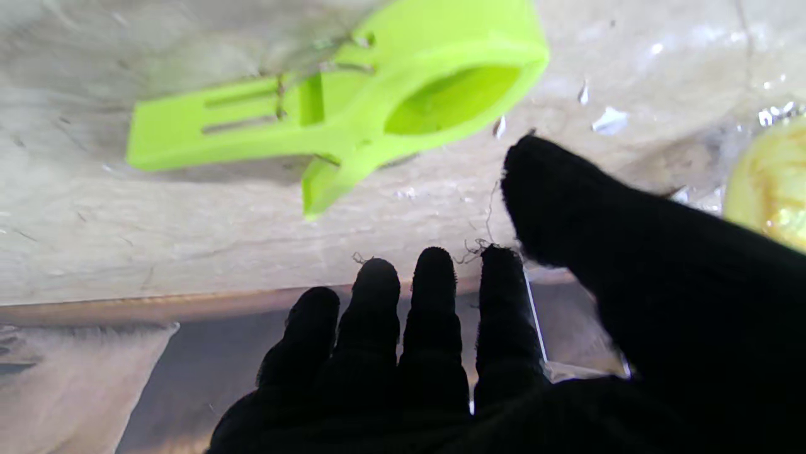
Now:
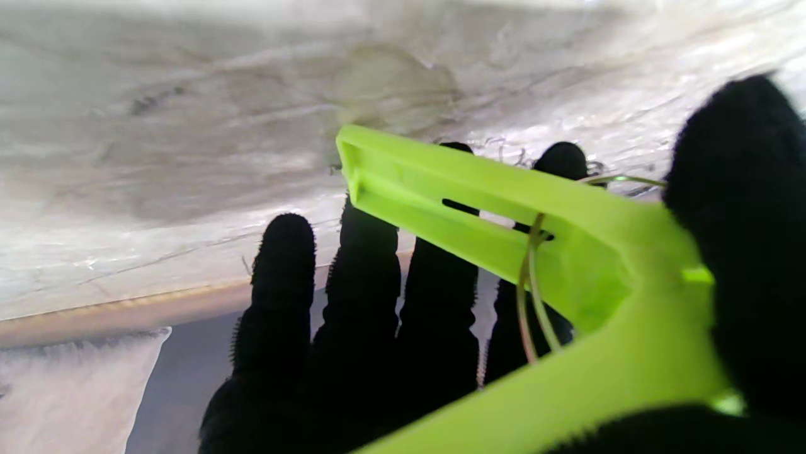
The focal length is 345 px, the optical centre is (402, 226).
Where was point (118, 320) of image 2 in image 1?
[138, 312]
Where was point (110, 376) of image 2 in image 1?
[124, 358]
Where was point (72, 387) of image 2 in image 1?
[92, 364]
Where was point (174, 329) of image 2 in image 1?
[182, 325]
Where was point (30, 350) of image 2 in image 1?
[62, 330]
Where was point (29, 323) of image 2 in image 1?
[68, 306]
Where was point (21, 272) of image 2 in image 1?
[131, 249]
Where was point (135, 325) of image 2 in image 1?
[151, 318]
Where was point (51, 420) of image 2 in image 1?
[72, 388]
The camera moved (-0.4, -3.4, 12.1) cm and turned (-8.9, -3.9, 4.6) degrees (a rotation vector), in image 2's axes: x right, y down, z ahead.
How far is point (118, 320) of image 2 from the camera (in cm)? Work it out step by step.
In image 1: (138, 312)
Lens distortion: small
With the camera's turn undone = (138, 312) rotated by (8.9, 3.9, -4.6) degrees = (185, 272)
Shift in x = 185 - 118 = 67 px
Pixels from centre = 185 - 402 = -217 px
Depth = (focal length * move right - pixels from centre * move ahead) / shift = (345 * (-0.4) - (-217) * 12.1) / 67 = (-138 - (-2625.7)) / 67 = 2487.7 / 67 = 37.1 cm
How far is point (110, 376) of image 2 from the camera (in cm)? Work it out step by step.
In image 1: (124, 358)
Lens distortion: small
With the camera's turn undone = (124, 358) rotated by (8.9, 3.9, -4.6) degrees = (181, 313)
Shift in x = 181 - 110 = 71 px
Pixels from centre = 181 - 402 = -221 px
Depth = (focal length * move right - pixels from centre * move ahead) / shift = (345 * (-0.4) - (-221) * 12.1) / 71 = (-138 - (-2674.1)) / 71 = 2536.1 / 71 = 35.7 cm
